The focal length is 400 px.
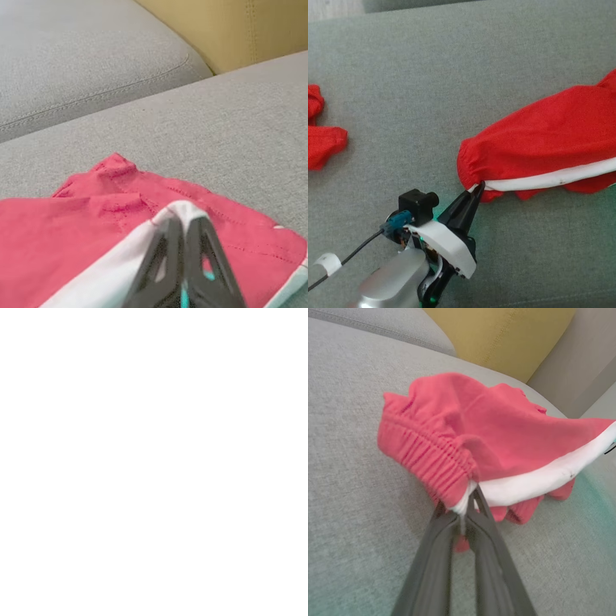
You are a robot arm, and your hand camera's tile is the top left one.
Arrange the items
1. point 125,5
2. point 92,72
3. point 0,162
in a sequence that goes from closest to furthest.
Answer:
point 0,162, point 92,72, point 125,5

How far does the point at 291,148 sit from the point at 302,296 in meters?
0.119

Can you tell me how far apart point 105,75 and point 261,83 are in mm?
271

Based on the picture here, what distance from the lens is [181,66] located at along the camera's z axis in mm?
595

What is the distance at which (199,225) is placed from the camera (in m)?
0.097

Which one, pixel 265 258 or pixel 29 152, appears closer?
pixel 265 258

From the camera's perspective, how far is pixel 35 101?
56.3 cm

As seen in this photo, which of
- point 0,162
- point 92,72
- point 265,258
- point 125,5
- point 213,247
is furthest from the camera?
point 125,5

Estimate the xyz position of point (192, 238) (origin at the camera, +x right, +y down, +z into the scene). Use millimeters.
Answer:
(9, 20, 92)

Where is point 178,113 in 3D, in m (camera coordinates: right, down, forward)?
(0.022, -0.034, 0.350)

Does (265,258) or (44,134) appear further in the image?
(44,134)

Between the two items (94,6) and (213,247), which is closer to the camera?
(213,247)

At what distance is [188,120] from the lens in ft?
1.089

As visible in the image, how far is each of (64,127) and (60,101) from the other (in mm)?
183

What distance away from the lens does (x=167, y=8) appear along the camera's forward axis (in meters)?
0.816

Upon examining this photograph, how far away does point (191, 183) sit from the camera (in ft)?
0.799

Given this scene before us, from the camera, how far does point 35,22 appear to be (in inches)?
34.51

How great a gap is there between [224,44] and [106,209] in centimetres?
44.6

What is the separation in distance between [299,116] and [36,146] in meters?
0.222

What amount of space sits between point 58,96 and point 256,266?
0.448 m

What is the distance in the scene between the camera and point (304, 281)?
0.555 feet

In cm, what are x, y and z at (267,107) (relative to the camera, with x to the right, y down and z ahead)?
(9.1, -3.7, 32.1)

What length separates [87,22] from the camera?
2.586 ft
